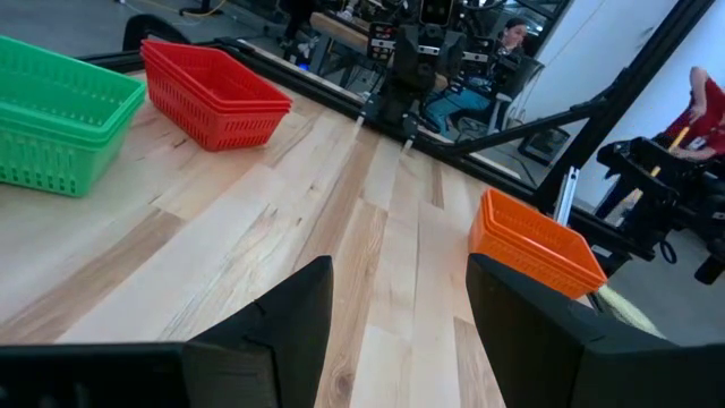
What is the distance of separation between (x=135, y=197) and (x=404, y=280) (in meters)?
0.266

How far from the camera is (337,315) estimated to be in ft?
1.011

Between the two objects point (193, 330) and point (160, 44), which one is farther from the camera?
point (160, 44)

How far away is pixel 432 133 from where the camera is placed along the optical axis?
2.632 feet

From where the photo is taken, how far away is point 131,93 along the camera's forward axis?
13.24 inches

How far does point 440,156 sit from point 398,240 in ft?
1.225

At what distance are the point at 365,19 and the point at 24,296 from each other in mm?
2499

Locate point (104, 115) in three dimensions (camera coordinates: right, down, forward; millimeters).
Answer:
(-245, -87, 341)

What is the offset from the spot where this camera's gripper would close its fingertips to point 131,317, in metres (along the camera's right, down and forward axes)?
(-0.160, 0.051, 0.124)

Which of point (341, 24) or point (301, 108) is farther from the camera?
point (341, 24)

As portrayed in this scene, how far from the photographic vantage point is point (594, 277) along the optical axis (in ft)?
1.401

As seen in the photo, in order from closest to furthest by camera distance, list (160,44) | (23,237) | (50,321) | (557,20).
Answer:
(50,321), (23,237), (160,44), (557,20)

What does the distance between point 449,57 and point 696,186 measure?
2.207 feet

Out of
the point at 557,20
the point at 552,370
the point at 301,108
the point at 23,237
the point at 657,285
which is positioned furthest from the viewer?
the point at 557,20

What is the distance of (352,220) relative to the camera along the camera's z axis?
439 mm

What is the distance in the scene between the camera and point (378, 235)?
0.436 meters

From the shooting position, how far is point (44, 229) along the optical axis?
0.845 ft

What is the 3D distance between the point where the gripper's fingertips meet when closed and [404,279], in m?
0.285

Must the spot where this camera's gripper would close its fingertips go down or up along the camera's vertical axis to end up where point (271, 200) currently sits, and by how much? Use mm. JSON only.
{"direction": "up", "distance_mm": 28}

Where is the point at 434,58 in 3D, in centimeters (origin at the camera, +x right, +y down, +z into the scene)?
(10.1, -21.9, 53.6)

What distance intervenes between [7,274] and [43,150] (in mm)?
88

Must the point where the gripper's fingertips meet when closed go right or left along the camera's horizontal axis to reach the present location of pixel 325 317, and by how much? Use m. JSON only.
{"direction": "left", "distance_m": 0.020}

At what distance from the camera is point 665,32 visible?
61.7cm

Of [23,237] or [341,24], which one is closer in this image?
[23,237]

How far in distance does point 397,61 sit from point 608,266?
0.663 metres

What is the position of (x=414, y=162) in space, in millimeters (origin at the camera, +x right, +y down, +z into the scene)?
(91, -86, 693)

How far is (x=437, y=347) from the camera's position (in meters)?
0.326
